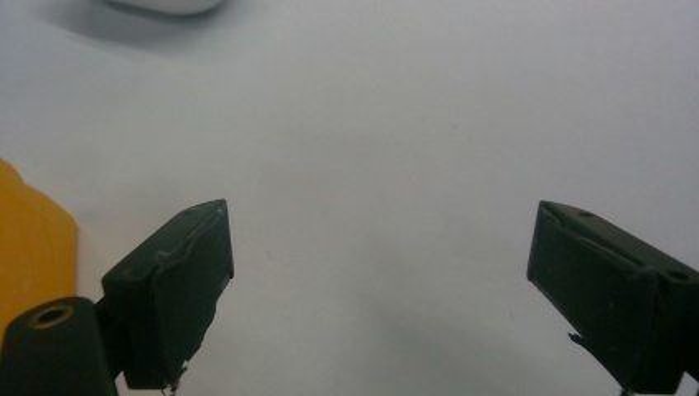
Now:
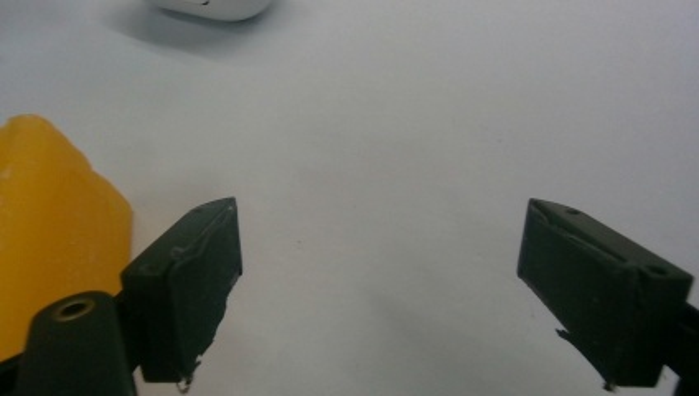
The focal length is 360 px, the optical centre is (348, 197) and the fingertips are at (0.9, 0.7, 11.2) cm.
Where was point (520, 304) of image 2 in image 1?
[510, 306]
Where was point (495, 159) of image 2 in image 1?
[480, 160]
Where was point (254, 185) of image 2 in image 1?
[217, 192]
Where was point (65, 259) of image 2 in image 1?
out of view
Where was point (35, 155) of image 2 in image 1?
out of view
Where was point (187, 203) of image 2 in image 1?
[140, 216]
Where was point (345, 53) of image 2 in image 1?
[310, 50]
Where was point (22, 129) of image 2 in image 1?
out of view
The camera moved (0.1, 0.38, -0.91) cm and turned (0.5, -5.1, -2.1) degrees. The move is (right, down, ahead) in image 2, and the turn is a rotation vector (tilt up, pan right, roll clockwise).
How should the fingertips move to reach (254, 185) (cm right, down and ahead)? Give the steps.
Match in image 1: (217, 192)
Lens distortion: small
Corrected for the turn = (217, 192) rotated by (-0.5, 5.1, 2.1) degrees = (252, 191)
Disparity in y = 191 - 185 = 6 px, too small to triangulate
Depth by eye ≈ 19.0 cm
Right of the camera = (x - centre x) × depth / focal length = (254 - 348) × 19.0 / 360 = -5.0 cm
Down from the camera = (y - centre y) × depth / focal length = (185 - 197) × 19.0 / 360 = -0.6 cm
From the fingertips = (right, down, depth) - fingertips = (-5.0, -0.6, 19.0) - (0.9, 0.7, 11.2) = (-5.9, -1.3, 7.8) cm
Is that point where the fingertips would close? no
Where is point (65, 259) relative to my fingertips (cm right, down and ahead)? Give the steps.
Match in image 1: out of view, so can't triangulate
Depth by eye ≈ 12.2 cm
Right of the camera = (x - centre x) × depth / focal length = (65 - 348) × 12.2 / 360 = -9.6 cm
Down from the camera = (y - centre y) × depth / focal length = (259 - 197) × 12.2 / 360 = 2.1 cm
From the fingertips = (right, down, depth) - fingertips = (-9.6, 2.1, 12.2) - (0.9, 0.7, 11.2) = (-10.5, 1.4, 1.0) cm
Is that point where the fingertips would close? no
